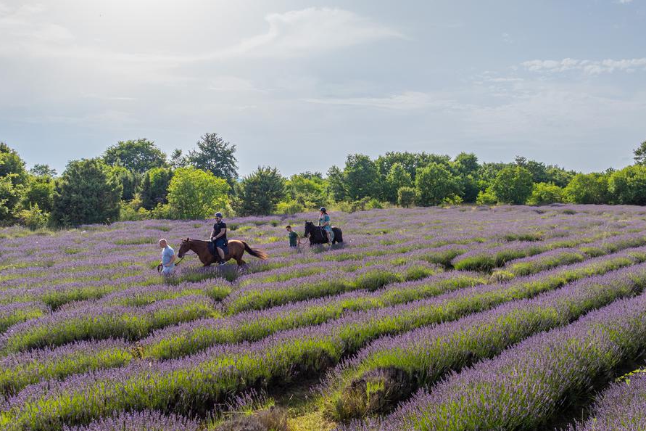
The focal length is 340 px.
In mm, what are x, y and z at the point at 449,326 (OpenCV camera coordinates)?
(1607, 1409, 4324)

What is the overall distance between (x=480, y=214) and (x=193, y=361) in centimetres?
2415

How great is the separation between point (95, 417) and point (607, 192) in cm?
4350

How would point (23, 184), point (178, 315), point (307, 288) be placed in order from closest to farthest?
1. point (178, 315)
2. point (307, 288)
3. point (23, 184)

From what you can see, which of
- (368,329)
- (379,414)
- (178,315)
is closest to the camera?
(379,414)

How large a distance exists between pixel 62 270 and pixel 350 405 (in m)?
9.36

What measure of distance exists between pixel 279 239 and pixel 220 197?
18.4 metres

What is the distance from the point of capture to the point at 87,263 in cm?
975

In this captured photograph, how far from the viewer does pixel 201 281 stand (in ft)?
24.9

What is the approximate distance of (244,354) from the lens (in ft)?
12.6

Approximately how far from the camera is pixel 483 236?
12.9 meters

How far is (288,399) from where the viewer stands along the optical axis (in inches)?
147

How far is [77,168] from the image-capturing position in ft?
80.0

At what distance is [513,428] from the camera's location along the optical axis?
2.56 metres

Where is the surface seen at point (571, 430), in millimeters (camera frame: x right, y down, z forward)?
(1777, 1536, 2437)

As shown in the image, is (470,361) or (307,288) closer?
(470,361)

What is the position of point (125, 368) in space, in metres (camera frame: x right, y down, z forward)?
(-2.09, 1.62, 3.65)

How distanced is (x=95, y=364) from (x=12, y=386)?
69 centimetres

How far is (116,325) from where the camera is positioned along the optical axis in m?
5.08

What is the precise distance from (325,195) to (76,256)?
3332cm

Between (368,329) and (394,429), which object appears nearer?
(394,429)

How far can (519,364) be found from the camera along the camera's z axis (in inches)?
125

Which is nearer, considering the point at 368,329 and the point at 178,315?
the point at 368,329
